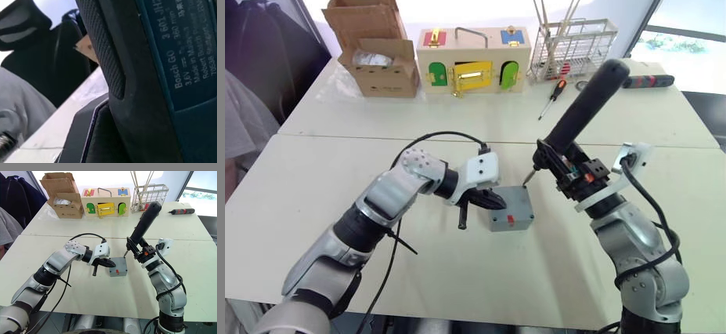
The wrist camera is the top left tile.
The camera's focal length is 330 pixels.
distance camera to point (x=112, y=95) = 7.3 centimeters
d(point (x=95, y=137), point (x=174, y=115)) = 1.8 centimeters
real distance point (x=194, y=34) to point (x=112, y=95) = 2.3 centimeters
line length point (x=164, y=96) to point (x=118, y=85) = 1.0 centimeters
depth at point (x=164, y=96) = 6.5 centimeters
point (x=118, y=85) depth = 6.8 centimeters
